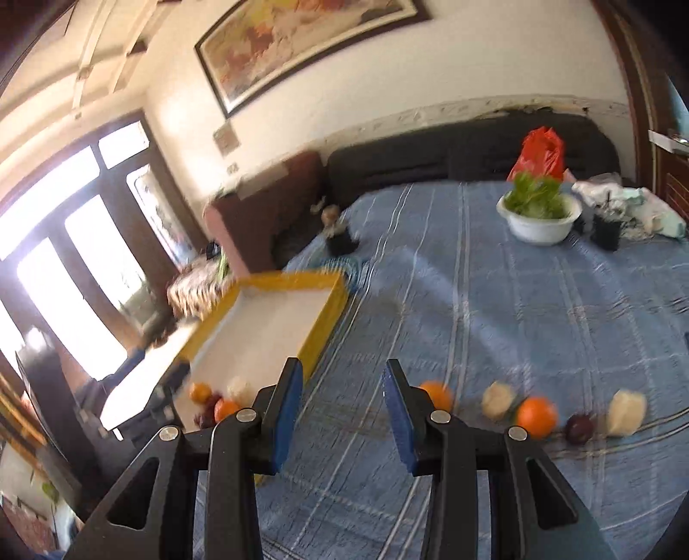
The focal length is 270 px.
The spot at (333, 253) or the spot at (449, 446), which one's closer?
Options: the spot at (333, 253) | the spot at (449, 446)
the spot at (449, 446)

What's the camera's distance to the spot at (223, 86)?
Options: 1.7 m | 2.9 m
1.7 m

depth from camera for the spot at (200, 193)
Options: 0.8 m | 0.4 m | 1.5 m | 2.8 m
2.8 m

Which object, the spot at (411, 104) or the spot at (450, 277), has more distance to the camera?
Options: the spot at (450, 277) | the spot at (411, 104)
the spot at (411, 104)

